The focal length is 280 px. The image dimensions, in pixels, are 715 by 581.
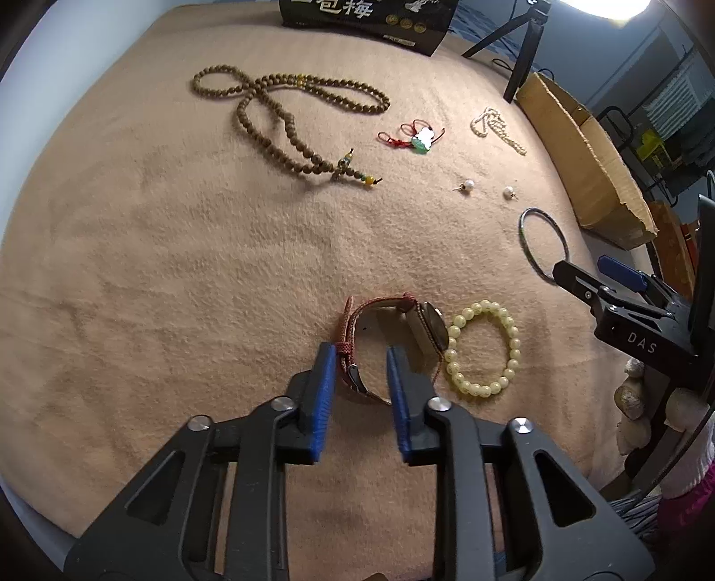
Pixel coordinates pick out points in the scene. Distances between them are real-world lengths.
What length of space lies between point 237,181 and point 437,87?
0.252m

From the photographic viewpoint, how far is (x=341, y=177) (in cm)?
17.4

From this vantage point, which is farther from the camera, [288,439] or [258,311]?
[258,311]

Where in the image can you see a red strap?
(393,340)

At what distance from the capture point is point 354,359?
0.464ft

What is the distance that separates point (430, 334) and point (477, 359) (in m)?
0.046

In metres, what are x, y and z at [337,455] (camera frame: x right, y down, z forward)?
(-0.011, 0.091, 0.123)

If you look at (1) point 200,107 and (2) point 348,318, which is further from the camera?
(1) point 200,107

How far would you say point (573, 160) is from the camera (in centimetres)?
22.1

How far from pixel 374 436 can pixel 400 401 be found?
0.219 feet

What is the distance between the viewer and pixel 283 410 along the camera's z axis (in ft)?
0.239

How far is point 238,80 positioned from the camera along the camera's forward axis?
190mm

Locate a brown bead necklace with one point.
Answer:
(286,121)

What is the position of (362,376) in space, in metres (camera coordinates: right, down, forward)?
(0.002, 0.050, 0.140)

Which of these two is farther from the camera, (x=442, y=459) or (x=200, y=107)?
(x=200, y=107)

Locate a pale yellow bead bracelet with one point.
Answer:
[485, 353]

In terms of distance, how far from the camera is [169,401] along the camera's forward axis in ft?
0.364

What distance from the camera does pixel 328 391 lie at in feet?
0.287

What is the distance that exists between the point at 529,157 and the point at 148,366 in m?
0.386

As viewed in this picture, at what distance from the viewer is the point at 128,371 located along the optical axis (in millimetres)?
108
